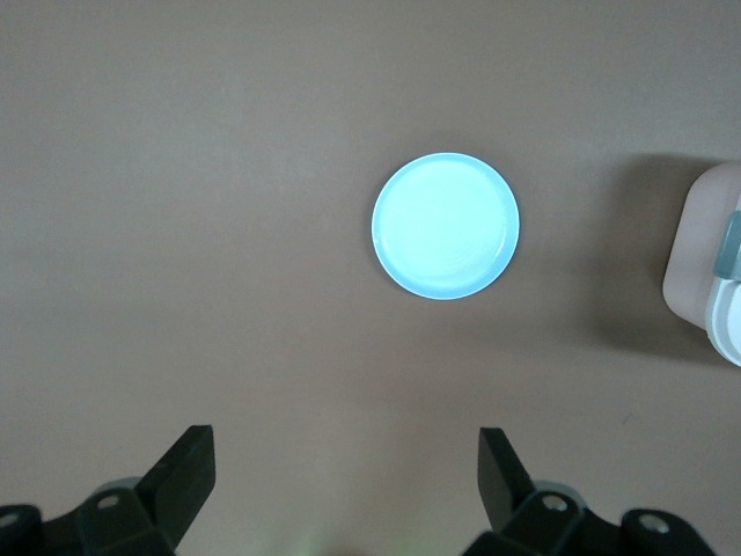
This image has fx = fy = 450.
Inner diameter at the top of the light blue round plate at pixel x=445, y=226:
17.2 cm
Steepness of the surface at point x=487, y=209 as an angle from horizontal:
4°
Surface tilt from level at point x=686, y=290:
82°
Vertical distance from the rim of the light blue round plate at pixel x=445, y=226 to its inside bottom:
1.0 cm
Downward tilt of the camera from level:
79°
